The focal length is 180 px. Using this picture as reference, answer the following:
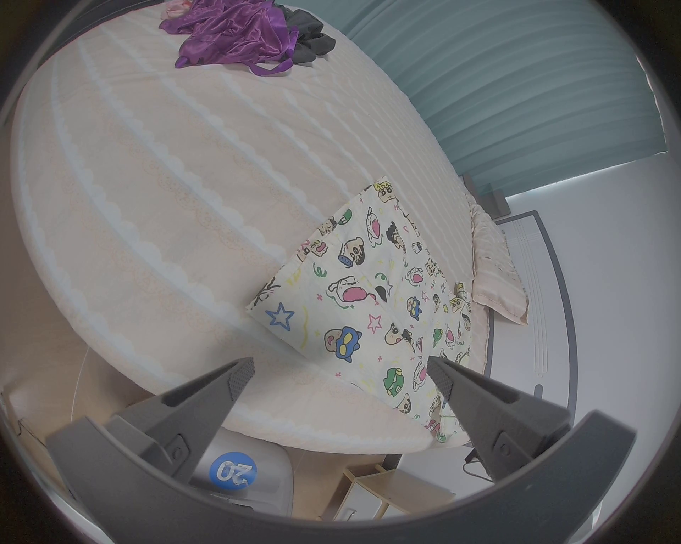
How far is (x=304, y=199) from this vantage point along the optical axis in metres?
0.22

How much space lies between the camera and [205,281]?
139 millimetres

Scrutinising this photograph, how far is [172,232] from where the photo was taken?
125mm

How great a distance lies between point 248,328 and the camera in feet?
0.51

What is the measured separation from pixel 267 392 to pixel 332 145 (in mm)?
360

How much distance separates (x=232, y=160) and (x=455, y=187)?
104.4 cm

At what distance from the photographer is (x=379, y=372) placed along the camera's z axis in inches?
9.30

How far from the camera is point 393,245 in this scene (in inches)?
12.48

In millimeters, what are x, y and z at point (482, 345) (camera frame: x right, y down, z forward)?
(661, 340, 678)

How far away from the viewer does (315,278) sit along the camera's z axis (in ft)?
0.65

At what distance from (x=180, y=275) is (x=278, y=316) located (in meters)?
0.09

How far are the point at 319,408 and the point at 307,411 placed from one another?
16 mm

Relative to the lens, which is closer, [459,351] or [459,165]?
[459,351]

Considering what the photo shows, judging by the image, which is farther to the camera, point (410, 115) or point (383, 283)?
point (410, 115)

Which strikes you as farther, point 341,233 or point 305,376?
point 341,233

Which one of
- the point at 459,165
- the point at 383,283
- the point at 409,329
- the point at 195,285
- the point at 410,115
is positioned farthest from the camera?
the point at 459,165

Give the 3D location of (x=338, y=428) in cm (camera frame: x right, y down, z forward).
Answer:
(0.0, 19.8, 19.0)

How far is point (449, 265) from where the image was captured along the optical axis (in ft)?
1.64

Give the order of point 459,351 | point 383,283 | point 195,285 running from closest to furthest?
point 195,285 < point 383,283 < point 459,351

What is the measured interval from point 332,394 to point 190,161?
0.994ft

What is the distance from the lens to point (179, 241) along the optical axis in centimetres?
12.9

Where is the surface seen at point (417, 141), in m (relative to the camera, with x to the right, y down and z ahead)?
(0.313, -0.524, 0.604)

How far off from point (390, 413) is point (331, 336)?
7.44 inches
